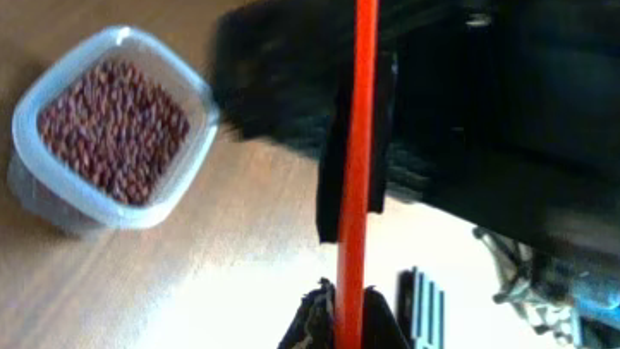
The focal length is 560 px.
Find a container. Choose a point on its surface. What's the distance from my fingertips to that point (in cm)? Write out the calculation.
Where the fingertips would meet: pixel (349, 320), depth ≈ 9.5 cm
Container: pixel (62, 198), depth ≈ 33.5 cm
Forward = object depth − fingertip depth = 33.5 − 9.5 = 24.0 cm
Right of the fingertips ≈ -17.6 cm
Down from the fingertips ≈ 1.2 cm
Total distance = √(forward² + right² + down²) = √(24.0² + (-17.6)² + 1.2²) = 29.8 cm
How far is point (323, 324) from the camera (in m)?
0.079
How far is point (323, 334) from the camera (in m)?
0.076
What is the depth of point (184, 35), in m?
0.601
